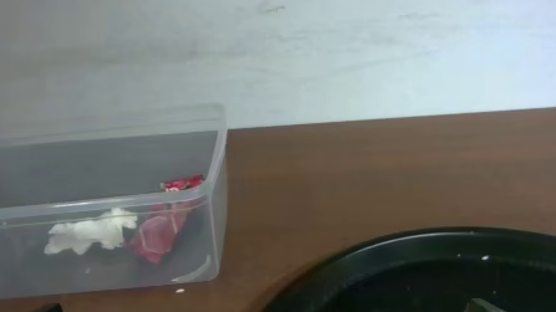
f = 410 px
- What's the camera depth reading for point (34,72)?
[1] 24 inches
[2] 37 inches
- 1
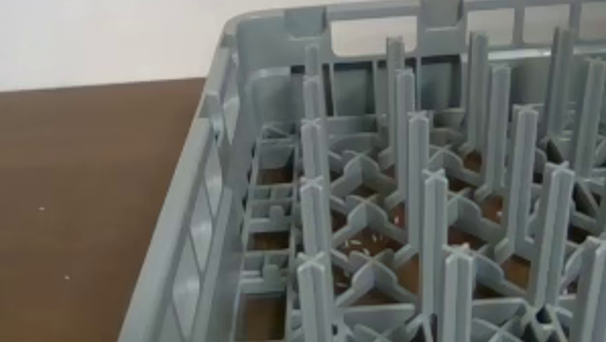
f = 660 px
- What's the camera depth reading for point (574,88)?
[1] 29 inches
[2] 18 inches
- 2
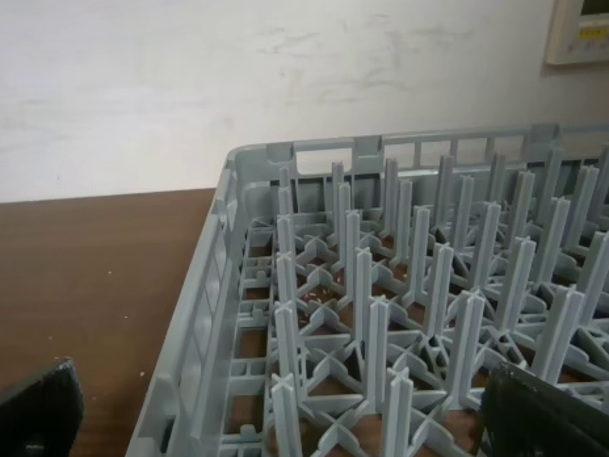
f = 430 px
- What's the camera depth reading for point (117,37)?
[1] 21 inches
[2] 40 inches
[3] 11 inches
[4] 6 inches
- 1
